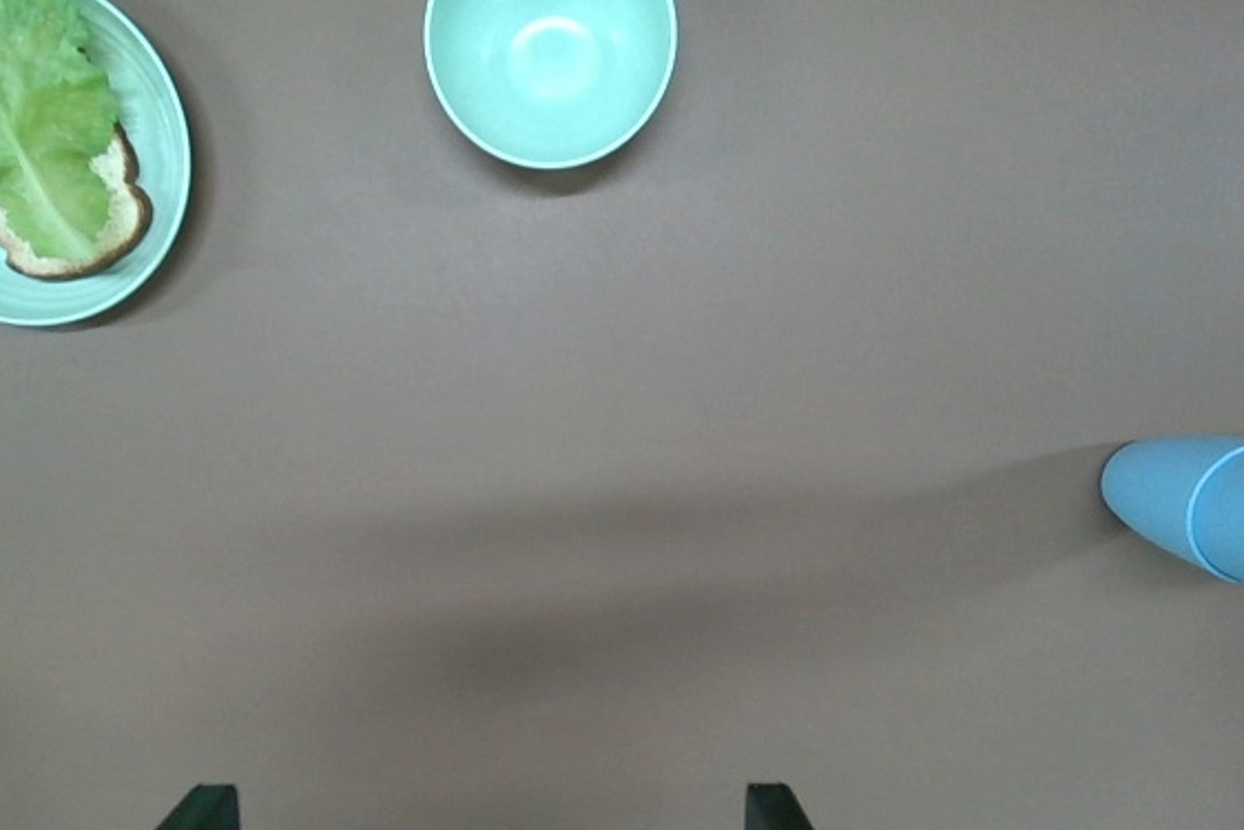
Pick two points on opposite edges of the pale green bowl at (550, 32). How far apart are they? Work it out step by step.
Physical span ≈ 13.5 cm
Edge pixels: (426, 53), (674, 53)
Span in the image = 674 - 426 = 248 px
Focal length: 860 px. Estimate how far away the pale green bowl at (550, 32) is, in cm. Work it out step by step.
Depth = focal length * physical span / span in the image = 860 * 13.5 / 248 = 46.8 cm
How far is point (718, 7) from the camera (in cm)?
50.4
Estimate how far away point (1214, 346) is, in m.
0.54
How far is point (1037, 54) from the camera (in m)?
0.51
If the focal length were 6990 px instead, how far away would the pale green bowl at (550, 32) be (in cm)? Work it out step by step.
Depth = focal length * physical span / span in the image = 6990 * 13.5 / 248 = 380.5 cm
